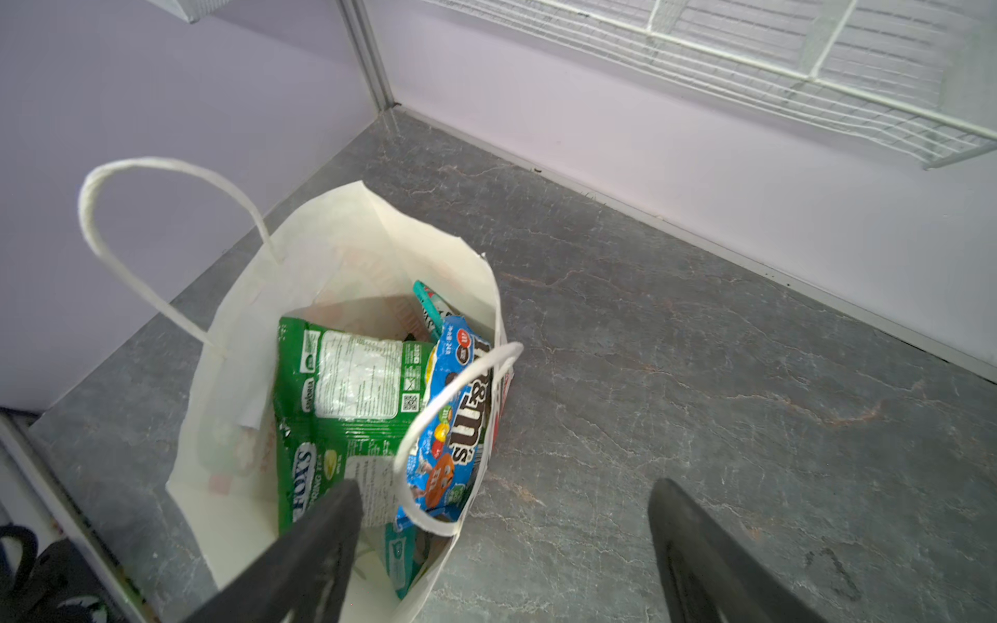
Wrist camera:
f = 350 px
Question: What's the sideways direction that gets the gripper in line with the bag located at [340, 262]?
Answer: left

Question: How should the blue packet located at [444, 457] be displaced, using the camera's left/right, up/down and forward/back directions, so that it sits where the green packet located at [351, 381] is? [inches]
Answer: left by 2.7 inches, up by 1.6 inches and forward by 0.8 inches

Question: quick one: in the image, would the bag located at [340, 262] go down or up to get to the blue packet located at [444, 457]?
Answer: down

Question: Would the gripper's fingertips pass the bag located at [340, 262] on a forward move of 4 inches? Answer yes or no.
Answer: no

